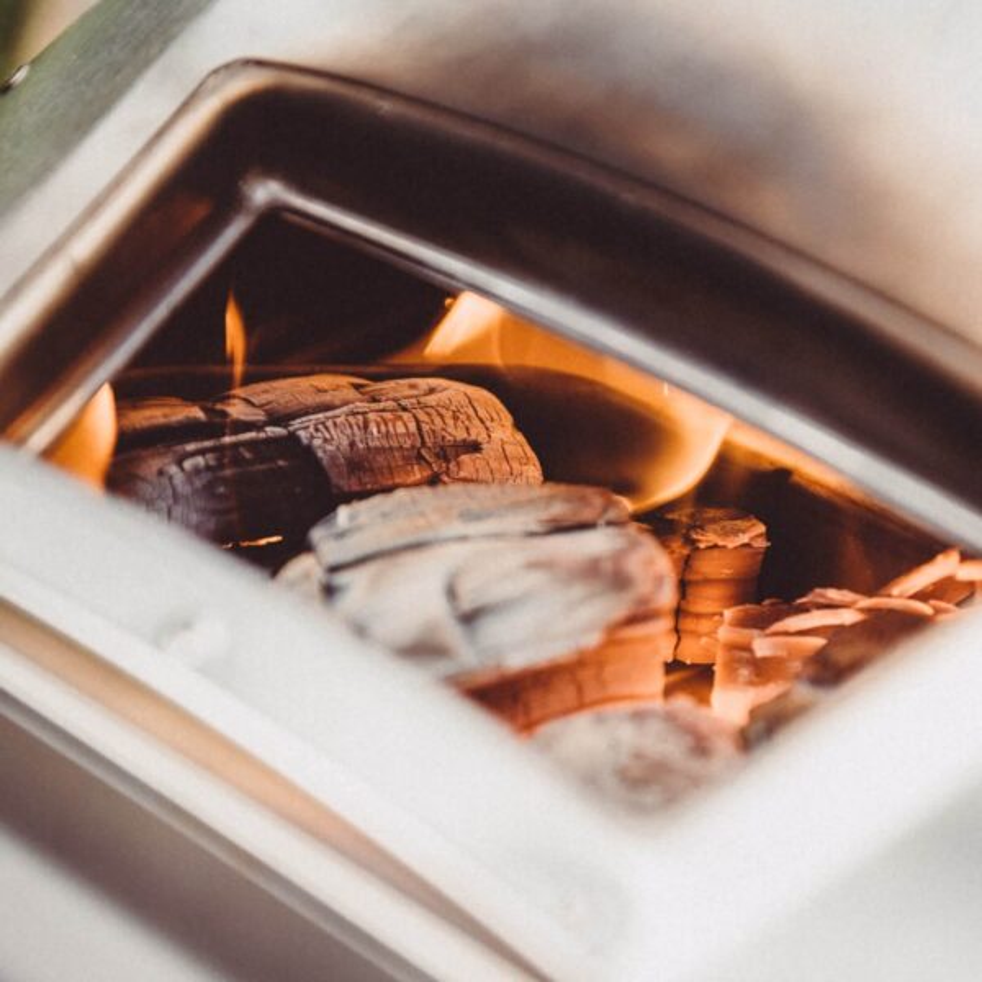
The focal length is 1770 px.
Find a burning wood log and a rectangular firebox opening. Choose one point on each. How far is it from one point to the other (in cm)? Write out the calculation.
Burning wood log: at (308, 450), depth ≈ 45.1 cm
Rectangular firebox opening: at (509, 509), depth ≈ 41.9 cm
Difference across the image ≈ 5.3 cm
Depth difference = 45.1 − 41.9 = 3.2 cm
Total distance = √(difference across the image² + depth difference²) = √(5.3² + 3.2²) = 6.2 cm
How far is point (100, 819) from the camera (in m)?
0.35
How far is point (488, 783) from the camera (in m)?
0.32
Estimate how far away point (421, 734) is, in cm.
33.0
